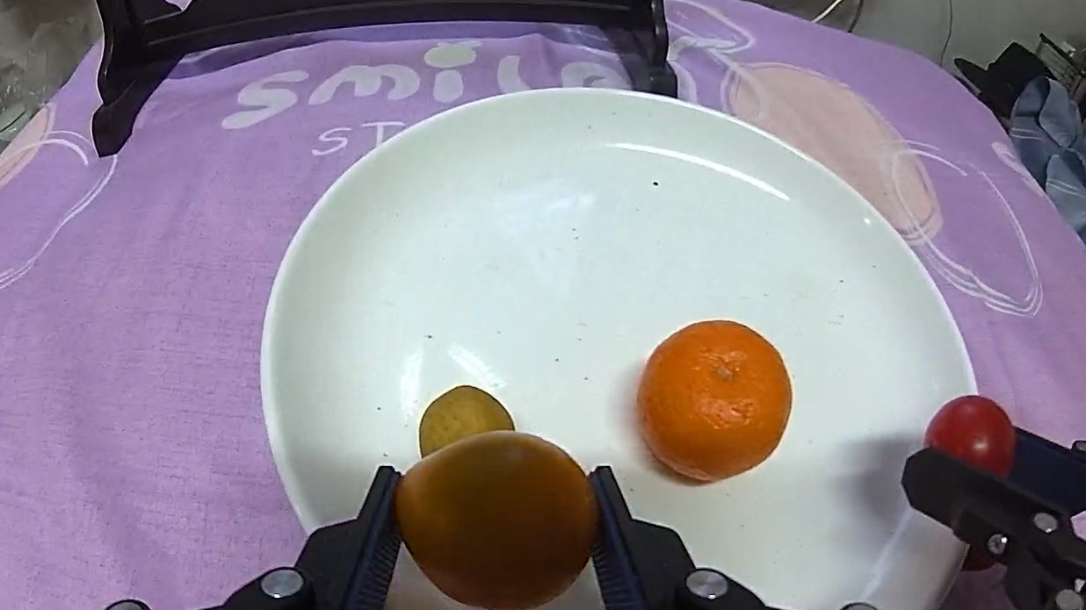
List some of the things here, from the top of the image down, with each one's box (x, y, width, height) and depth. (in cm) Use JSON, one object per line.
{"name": "small orange fruit", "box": [637, 320, 156, 161], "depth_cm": 13.5}
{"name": "green-yellow fruit", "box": [419, 385, 96, 72], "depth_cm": 14.1}

